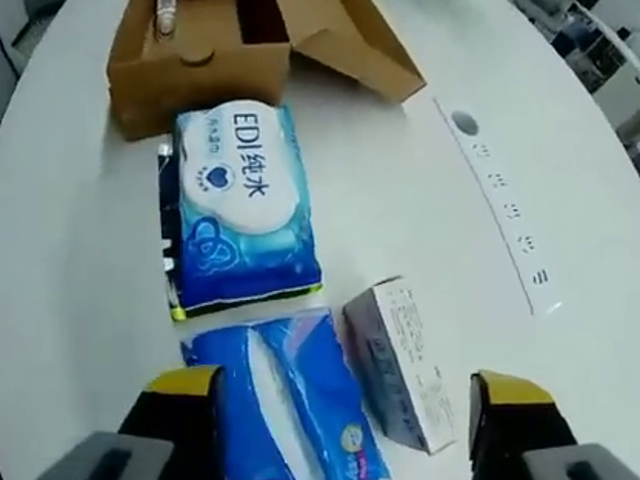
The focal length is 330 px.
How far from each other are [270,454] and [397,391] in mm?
89

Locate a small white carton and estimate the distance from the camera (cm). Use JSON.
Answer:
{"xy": [399, 365], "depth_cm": 18.2}

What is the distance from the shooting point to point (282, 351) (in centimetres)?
17.4

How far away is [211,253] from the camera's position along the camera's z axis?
186 millimetres

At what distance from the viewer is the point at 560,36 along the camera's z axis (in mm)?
2163

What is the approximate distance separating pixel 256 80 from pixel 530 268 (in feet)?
1.11

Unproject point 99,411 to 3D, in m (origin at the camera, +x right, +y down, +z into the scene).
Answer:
(-0.169, 0.130, 0.178)

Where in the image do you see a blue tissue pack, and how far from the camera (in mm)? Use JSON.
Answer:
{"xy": [288, 416], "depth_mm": 159}

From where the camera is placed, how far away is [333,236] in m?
0.27

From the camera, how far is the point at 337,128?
317mm

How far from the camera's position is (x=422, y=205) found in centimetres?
30.3

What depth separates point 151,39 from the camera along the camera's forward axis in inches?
12.38

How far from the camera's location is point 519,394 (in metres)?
0.08

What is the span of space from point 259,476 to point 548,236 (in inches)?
15.38

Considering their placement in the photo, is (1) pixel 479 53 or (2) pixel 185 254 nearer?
(2) pixel 185 254

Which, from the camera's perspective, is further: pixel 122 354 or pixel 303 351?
pixel 122 354

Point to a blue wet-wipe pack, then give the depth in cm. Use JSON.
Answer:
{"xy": [239, 208], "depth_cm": 18.9}

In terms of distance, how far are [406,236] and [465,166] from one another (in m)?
0.13

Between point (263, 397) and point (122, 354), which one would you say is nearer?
point (263, 397)

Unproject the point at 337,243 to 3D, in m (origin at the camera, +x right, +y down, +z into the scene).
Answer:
(0.015, 0.003, 0.269)
